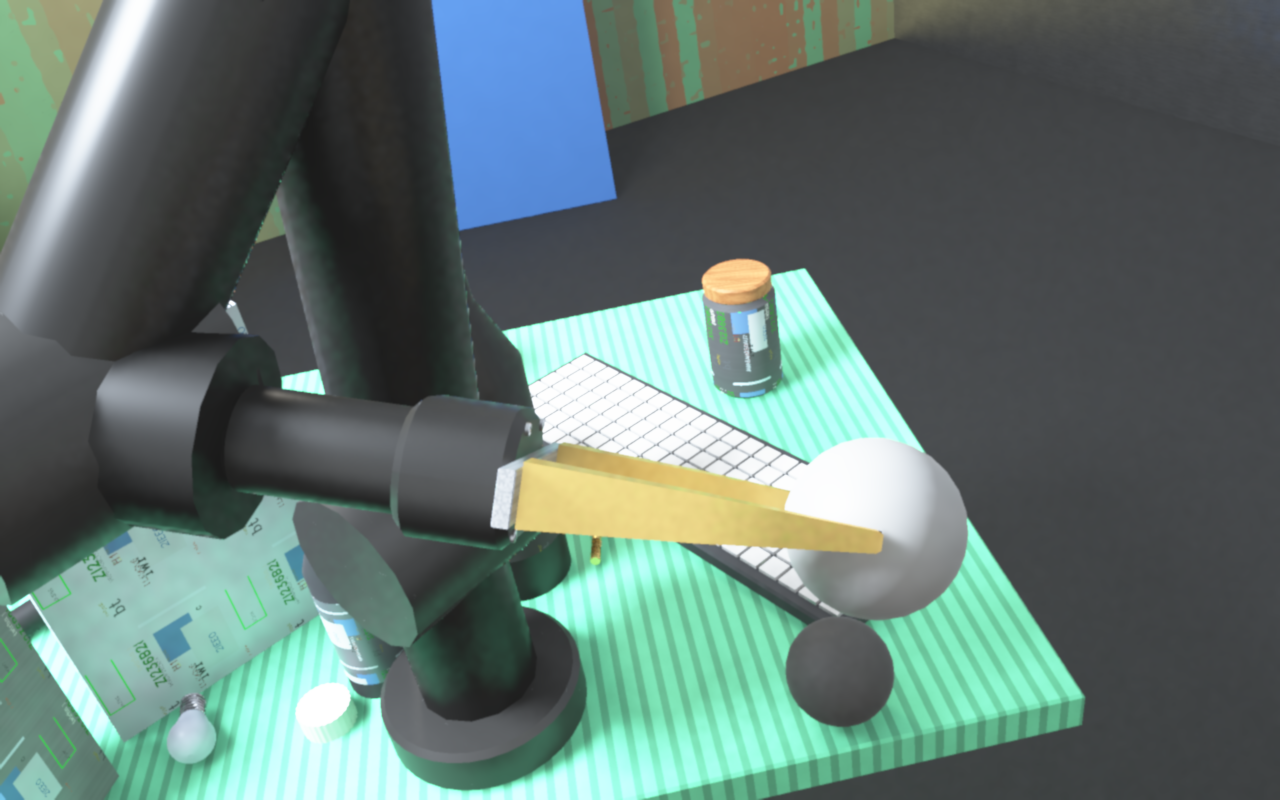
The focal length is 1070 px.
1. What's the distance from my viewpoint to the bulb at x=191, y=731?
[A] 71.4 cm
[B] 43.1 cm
A
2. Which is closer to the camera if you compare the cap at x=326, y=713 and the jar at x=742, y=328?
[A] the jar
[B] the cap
B
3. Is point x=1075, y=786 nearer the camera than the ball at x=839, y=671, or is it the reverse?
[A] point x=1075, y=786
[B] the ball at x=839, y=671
B
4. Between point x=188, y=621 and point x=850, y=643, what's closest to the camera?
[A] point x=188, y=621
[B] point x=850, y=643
B
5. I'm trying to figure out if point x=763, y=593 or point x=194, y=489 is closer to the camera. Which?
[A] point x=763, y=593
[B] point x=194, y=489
B
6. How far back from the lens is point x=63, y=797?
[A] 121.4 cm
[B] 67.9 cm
B
